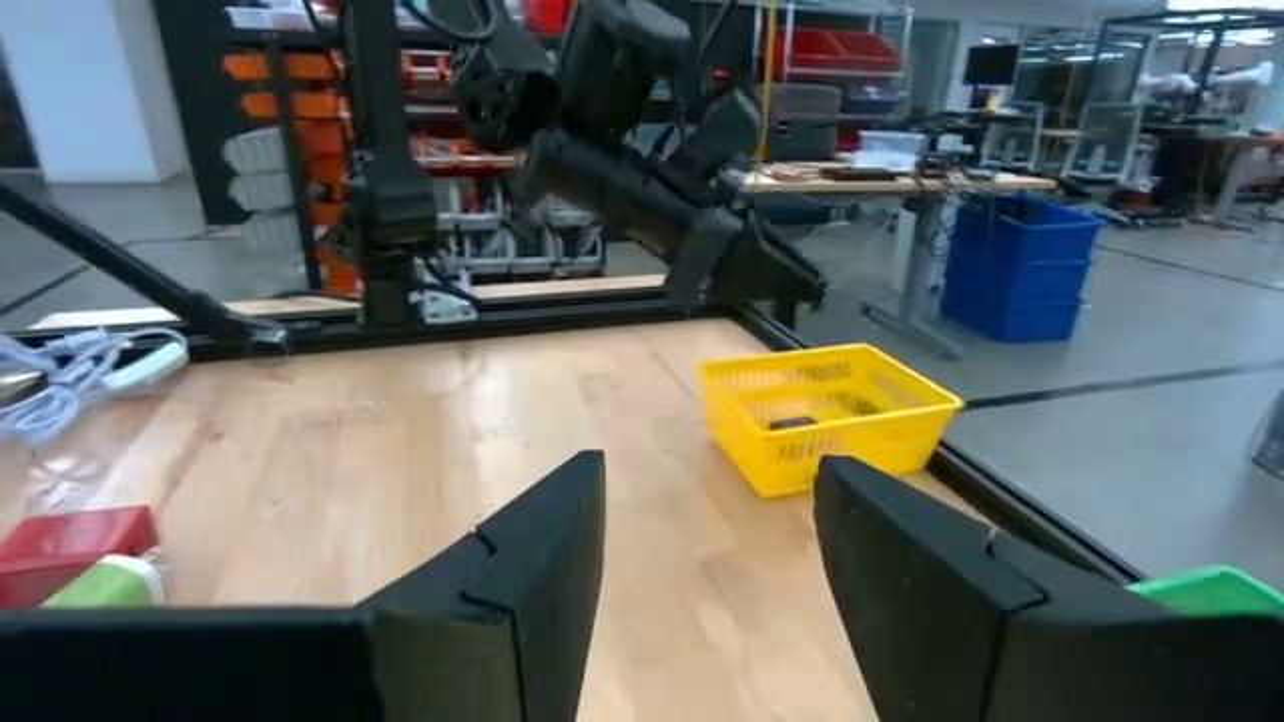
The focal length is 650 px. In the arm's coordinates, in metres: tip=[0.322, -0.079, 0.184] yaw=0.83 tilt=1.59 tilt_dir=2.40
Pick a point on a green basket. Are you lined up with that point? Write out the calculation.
Green basket: at (1214, 590)
Where the gripper would land if it went straight down: below the picture
Gap right in the picture ≈ 0.232 m
Gap up in the picture ≈ 0.128 m
Picture right, in the arm's axes = (cos(yaw), sin(yaw)) = (cos(0.83), sin(0.83)) = (0.675, 0.738)
Picture up, in the arm's axes = (-sin(yaw), cos(yaw)) = (-0.738, 0.675)
Move = gap right × picture right + gap up × picture up = 0.232 × (0.675, 0.738) + 0.128 × (-0.738, 0.675) = (0.062, 0.258) m
New position = tip + move = (0.322, -0.079) + (0.062, 0.258) = (0.384, 0.179) m
Distance to move = √(0.062² + 0.258²) = 0.265 m
Lined up (within 0.02 m)? 0.265 ≥ 0.02, so no
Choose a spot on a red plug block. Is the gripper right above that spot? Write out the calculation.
Red plug block: at (55, 544)
Where the gripper would land if it went straight down: below the picture
Gap right in the picture ≈ -0.308 m
Gap up in the picture ≈ 0.177 m
Picture right, in the arm's axes = (cos(yaw), sin(yaw)) = (cos(0.83), sin(0.83)) = (0.675, 0.738)
Picture up, in the arm's axes = (-sin(yaw), cos(yaw)) = (-0.738, 0.675)
Move = gap right × picture right + gap up × picture up = -0.308 × (0.675, 0.738) + 0.177 × (-0.738, 0.675) = (-0.339, -0.108) m
New position = tip + move = (0.322, -0.079) + (-0.339, -0.108) = (-0.017, -0.187) m
Distance to move = √((-0.339)² + (-0.108)²) = 0.356 m
Lined up (within 0.02 m)? 0.356 ≥ 0.02, so no
